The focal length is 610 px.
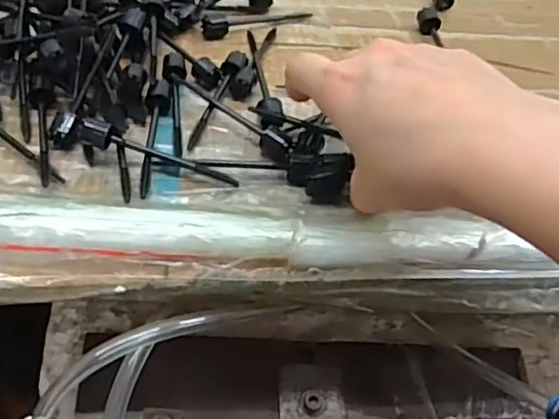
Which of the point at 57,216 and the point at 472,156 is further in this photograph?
the point at 57,216

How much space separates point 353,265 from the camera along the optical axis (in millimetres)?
287

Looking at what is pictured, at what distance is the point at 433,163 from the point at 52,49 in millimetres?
217

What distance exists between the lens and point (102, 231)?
0.271m

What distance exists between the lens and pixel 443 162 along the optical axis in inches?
8.58

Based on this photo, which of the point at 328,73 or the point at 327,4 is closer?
the point at 328,73

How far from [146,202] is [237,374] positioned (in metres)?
0.114

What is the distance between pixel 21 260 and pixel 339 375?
17.9cm

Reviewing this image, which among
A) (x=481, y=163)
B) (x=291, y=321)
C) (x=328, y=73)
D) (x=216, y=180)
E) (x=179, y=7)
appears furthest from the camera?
(x=179, y=7)

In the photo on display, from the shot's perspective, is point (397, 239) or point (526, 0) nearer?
point (397, 239)

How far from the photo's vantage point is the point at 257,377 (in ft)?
1.139

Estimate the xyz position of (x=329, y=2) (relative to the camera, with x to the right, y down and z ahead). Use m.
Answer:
(0.039, -0.164, 0.483)

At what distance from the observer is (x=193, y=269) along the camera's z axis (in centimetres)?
27.9

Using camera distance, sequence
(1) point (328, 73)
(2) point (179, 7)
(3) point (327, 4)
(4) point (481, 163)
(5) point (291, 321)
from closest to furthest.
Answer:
(4) point (481, 163) → (1) point (328, 73) → (5) point (291, 321) → (2) point (179, 7) → (3) point (327, 4)

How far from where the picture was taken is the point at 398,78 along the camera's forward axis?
247 mm

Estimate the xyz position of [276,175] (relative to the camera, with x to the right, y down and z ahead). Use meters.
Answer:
(-0.002, -0.019, 0.338)

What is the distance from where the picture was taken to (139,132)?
344 millimetres

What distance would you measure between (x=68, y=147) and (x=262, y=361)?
161 millimetres

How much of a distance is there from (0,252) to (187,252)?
83 mm

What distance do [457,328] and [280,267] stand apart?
159 mm

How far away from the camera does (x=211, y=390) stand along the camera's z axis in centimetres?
34.1

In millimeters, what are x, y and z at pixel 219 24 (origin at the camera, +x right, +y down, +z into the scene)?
(-42, -128, 416)

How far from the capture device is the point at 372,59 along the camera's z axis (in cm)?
26.0
